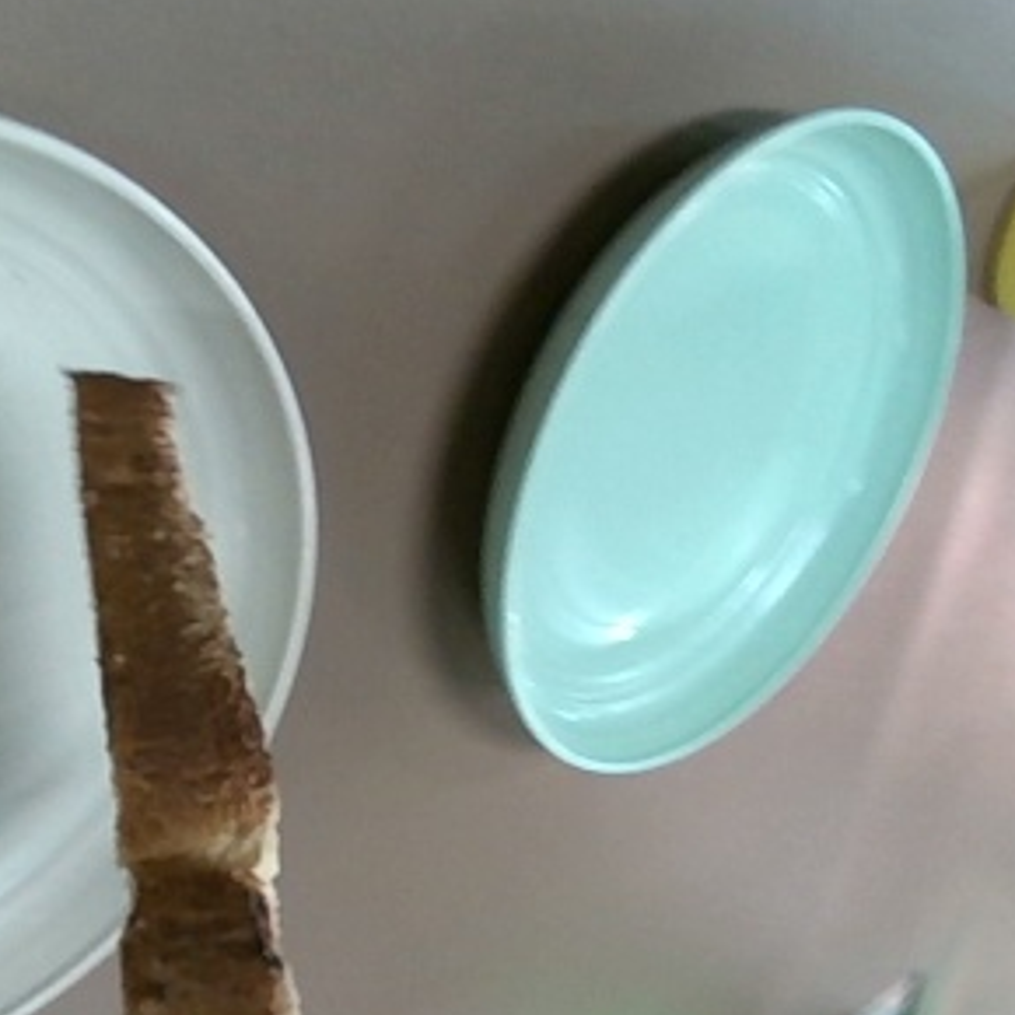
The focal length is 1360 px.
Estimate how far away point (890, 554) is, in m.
0.55
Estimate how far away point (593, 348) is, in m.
0.36
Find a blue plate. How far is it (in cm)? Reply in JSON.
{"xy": [726, 418], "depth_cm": 41.9}
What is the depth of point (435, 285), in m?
0.32
